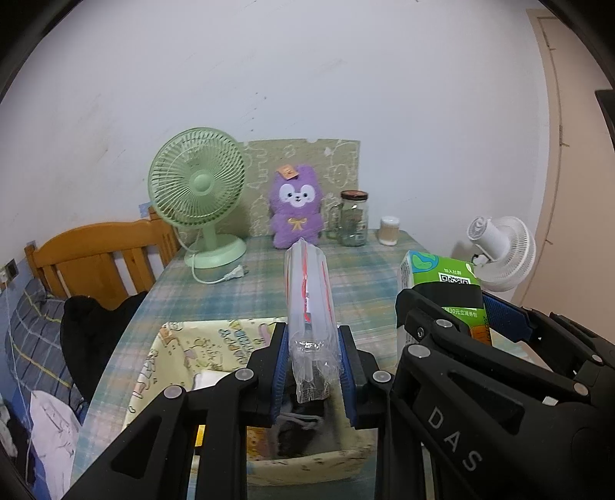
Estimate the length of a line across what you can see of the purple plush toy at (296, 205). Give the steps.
Physical size ≈ 12.7 cm
Edges: (271, 207), (319, 205)
Size in the image = √((319 − 271)² + (207 − 205)²) = 48 px
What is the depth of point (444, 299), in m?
0.114
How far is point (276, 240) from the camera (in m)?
0.609
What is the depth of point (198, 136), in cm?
36.8
